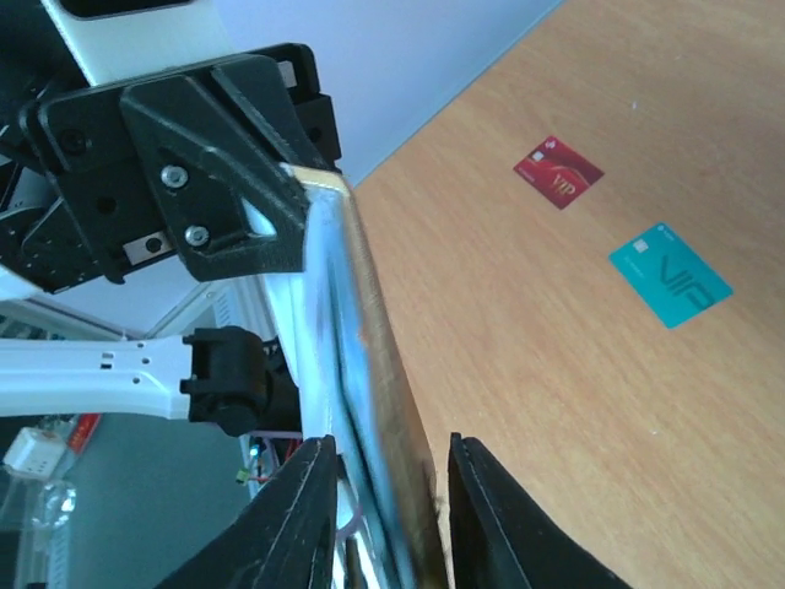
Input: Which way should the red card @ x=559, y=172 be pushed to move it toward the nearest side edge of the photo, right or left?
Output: right
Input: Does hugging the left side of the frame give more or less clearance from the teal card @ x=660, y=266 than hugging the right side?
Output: more
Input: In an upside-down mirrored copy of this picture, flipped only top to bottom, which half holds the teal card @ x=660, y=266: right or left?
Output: right
